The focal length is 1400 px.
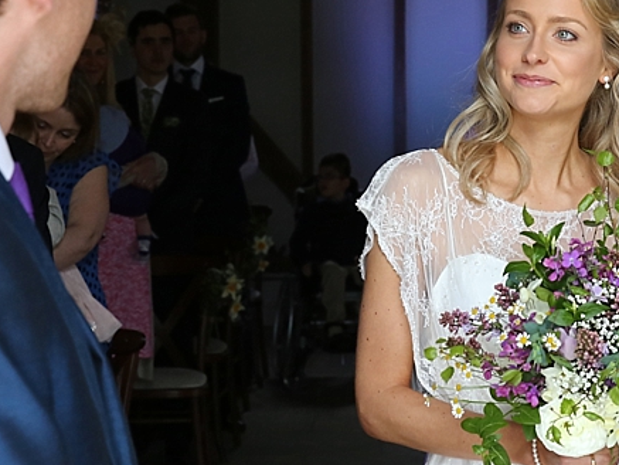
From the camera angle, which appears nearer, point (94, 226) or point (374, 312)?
point (374, 312)

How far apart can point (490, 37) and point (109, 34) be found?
9.84 feet

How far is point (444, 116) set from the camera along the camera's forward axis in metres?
12.1

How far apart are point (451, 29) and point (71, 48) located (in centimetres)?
1082

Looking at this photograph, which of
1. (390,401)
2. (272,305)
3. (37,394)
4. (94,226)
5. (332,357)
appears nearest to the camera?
(37,394)

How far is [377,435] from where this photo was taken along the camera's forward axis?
2.47 m

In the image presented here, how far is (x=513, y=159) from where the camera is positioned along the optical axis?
2.47 metres

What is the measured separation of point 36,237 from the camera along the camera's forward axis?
52.1 inches

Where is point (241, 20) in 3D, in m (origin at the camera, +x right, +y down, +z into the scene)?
(-0.58, -1.80, 11.94)

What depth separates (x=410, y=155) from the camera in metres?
2.47

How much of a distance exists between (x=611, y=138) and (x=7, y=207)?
58.7 inches

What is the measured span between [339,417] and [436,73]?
523cm

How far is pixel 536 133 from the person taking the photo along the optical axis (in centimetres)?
246

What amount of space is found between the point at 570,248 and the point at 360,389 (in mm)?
510

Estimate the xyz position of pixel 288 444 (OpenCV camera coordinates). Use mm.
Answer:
(-100, 1025, 6844)

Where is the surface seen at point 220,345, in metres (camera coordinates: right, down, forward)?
(-0.39, 0.50, 6.27)

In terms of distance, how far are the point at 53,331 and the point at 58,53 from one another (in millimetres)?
276

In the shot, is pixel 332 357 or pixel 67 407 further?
pixel 332 357

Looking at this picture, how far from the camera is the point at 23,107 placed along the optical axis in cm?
139

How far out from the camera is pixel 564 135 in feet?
8.11

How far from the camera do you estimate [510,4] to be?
241 centimetres

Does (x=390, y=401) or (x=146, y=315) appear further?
(x=146, y=315)

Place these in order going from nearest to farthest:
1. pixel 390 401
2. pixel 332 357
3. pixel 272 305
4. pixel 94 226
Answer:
pixel 390 401 → pixel 94 226 → pixel 332 357 → pixel 272 305
